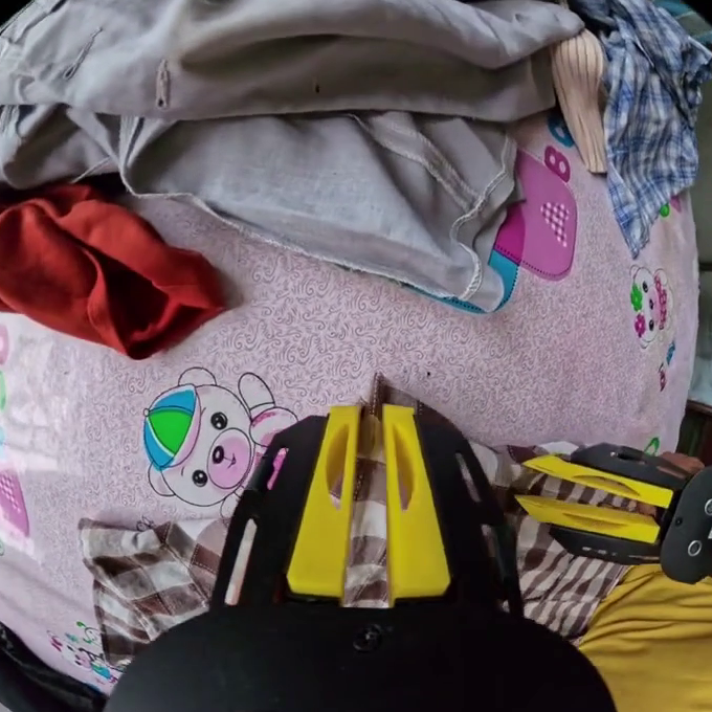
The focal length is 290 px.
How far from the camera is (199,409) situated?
0.683 ft

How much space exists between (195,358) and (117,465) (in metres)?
0.123

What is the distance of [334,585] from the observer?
0.172ft

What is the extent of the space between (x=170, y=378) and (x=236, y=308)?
0.075 m

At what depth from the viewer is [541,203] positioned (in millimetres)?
258

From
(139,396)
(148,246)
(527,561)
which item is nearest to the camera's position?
(148,246)

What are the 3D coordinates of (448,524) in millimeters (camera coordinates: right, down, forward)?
(25, 44, 67)

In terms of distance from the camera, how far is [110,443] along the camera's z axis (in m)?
0.193

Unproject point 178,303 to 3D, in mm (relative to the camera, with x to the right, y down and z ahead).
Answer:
(-123, -42, 187)

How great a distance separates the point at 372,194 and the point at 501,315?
0.506 ft

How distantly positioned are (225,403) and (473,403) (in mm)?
208

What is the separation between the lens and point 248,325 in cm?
21.3

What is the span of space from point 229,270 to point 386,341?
132 millimetres

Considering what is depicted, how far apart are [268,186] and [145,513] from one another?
27.9cm

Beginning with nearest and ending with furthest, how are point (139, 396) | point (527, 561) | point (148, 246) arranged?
point (148, 246), point (139, 396), point (527, 561)

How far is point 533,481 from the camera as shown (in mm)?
251

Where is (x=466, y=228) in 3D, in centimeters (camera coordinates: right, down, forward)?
(8.9, -10.7, 22.6)

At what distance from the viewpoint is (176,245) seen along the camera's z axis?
201 mm

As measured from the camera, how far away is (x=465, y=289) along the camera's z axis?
0.191 m

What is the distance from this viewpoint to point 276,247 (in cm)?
21.5

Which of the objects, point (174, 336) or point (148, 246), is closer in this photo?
point (148, 246)

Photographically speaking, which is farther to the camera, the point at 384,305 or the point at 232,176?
the point at 384,305

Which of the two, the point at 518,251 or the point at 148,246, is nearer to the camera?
the point at 148,246
